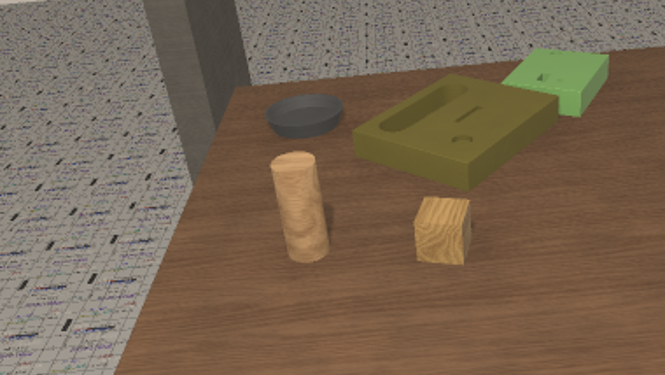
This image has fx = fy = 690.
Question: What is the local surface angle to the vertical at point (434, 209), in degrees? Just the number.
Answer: 90

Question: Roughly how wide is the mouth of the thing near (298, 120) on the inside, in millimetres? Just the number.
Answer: 87

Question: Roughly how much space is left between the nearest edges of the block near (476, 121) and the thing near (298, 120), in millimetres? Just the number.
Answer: 61

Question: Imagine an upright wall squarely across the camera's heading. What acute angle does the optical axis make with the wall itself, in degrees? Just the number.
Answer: 61

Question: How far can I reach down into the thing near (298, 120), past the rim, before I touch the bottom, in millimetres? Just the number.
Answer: 14

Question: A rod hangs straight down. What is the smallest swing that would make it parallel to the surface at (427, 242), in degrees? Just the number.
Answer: 0

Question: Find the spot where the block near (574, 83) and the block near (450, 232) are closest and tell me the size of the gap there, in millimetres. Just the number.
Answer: 259

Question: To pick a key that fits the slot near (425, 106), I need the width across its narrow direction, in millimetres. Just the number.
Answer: 35

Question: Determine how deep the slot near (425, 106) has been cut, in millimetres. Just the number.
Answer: 24

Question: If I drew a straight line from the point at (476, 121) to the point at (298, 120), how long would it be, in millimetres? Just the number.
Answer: 224

